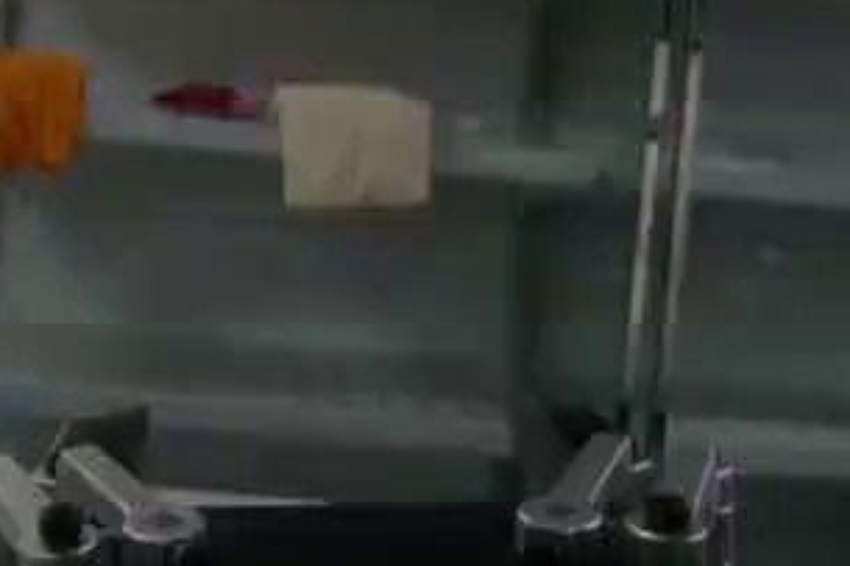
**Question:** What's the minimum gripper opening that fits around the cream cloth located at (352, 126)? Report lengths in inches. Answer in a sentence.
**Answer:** The cream cloth located at (352, 126) is roughly 7.5 inches across.

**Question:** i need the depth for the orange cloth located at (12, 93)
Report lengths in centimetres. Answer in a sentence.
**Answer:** Measured from the camera, the orange cloth located at (12, 93) is 115.4 centimetres away.

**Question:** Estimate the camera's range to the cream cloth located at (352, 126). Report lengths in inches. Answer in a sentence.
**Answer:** Seen from the camera, the cream cloth located at (352, 126) lies at a depth of 46.8 inches.

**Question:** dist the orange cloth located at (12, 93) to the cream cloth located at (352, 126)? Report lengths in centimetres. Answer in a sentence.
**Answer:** The 3D distance between the orange cloth located at (12, 93) and the cream cloth located at (352, 126) comes to 43.0 centimetres.

